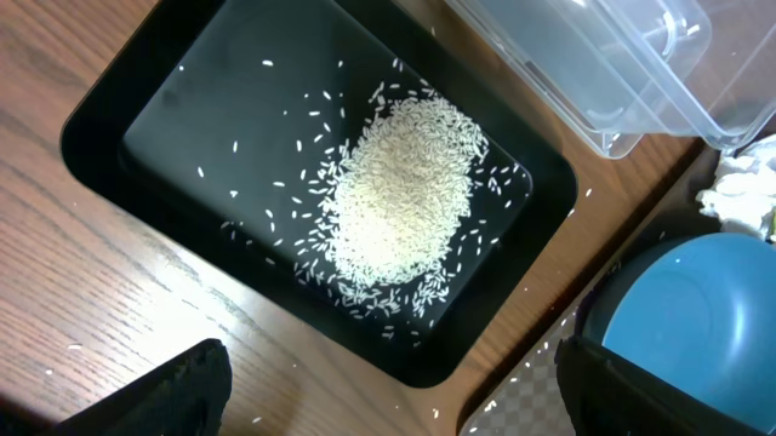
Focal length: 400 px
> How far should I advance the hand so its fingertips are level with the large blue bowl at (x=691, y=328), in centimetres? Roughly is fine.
Roughly 20 cm ahead of the tips.
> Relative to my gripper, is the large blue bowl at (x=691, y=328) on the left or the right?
For the large blue bowl at (x=691, y=328), it's right.
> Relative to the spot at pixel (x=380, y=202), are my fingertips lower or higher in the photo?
The fingertips are lower in the photo.
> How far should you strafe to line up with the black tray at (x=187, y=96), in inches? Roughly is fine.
Close to 5 in to the left.
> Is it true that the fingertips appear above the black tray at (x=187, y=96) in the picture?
No.
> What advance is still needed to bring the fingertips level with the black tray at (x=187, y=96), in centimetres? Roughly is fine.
18 cm in the pointing direction.
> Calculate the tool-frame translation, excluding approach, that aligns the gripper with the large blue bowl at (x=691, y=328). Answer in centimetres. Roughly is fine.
It's 27 cm to the right and 17 cm down.
